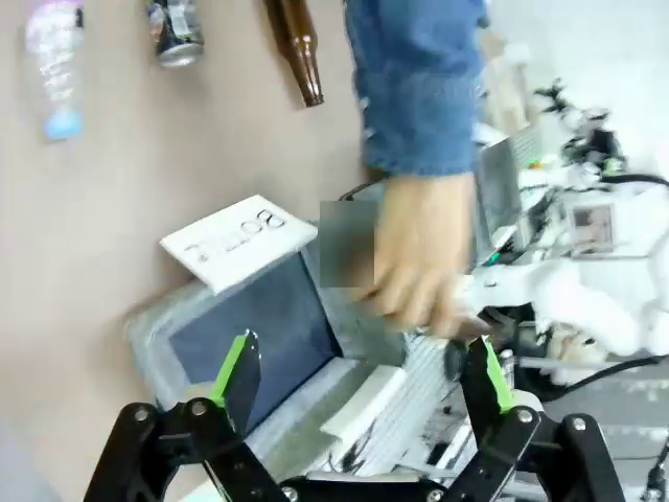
Which of the two, the point at (232, 63) or the point at (435, 268), is further from the camera?
Answer:
the point at (232, 63)
How much farther from the camera is the point at (58, 429) than the point at (176, 437)? No need to be exact. Write numbers in words.
Answer:
six inches
Estimate depth: the point at (279, 99). No need to be exact. Write numbers in words.
Answer:
nineteen inches
